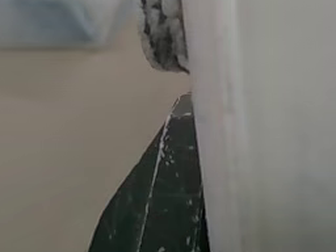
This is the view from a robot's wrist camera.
Does the spot at pixel column 274, row 126 fall at a range of less than 14 cm from the camera? Yes or no?
Answer:
Yes
how far is it the spot at pixel column 142, row 229 to the spot at pixel column 274, row 126
Measure in cm. A rough figure will do.
Answer:
2 cm
Report the depth value at the spot at pixel column 315, row 181. Measure in cm. A rough figure will do.
Answer:
6 cm
Please compute the straight-line distance between the spot at pixel column 197, row 68 and the spot at pixel column 315, row 181. Measure in cm. A rough figure will do.
Answer:
2 cm
Depth reading at the spot at pixel column 273, row 122? Measure in cm. A rough figure will do.
Answer:
6 cm
